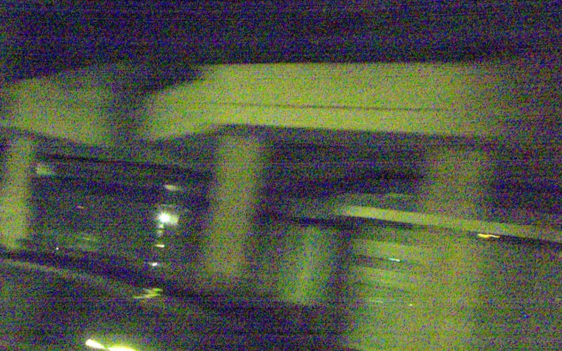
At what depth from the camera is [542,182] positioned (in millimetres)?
7309

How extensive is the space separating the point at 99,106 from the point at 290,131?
3552 millimetres

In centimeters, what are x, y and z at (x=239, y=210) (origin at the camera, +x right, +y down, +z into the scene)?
(-48, 37, 680)

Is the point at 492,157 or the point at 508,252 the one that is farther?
the point at 508,252

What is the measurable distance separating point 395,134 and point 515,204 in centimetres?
237

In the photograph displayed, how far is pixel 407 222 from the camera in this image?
776 centimetres

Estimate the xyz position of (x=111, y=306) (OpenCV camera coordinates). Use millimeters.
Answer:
(-664, 488, 2247)

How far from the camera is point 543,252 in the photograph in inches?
291

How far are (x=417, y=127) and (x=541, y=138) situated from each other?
1187 millimetres

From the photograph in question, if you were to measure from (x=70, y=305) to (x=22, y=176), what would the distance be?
6429mm

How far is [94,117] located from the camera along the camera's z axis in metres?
8.65

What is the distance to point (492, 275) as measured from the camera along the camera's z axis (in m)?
7.53

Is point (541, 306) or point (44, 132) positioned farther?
point (44, 132)

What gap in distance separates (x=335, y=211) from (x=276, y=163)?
176 cm

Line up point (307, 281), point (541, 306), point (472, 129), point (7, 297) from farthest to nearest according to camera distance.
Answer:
point (307, 281) → point (541, 306) → point (472, 129) → point (7, 297)

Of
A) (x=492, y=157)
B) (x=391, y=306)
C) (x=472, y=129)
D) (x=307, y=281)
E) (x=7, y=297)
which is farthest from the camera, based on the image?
(x=307, y=281)

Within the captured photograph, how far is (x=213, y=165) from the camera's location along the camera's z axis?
9.75 metres

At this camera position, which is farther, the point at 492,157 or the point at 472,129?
the point at 492,157

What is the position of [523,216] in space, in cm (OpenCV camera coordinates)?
(271, 47, 731)

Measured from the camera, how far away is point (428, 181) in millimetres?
7912

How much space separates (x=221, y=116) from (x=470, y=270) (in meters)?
3.51

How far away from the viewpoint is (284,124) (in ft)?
20.9

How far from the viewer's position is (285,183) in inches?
416
